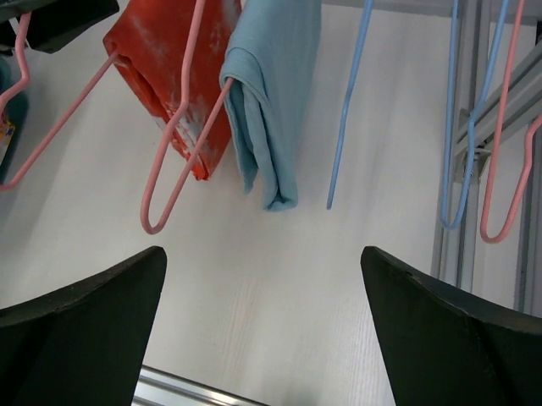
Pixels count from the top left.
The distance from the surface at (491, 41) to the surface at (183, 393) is 75.7 cm.
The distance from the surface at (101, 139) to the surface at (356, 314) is 54.3 cm.
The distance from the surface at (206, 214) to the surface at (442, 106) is 43.5 cm.
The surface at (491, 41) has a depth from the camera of 55.7 cm.
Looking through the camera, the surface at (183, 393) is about 49.0 cm away.
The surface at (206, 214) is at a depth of 55.5 cm.
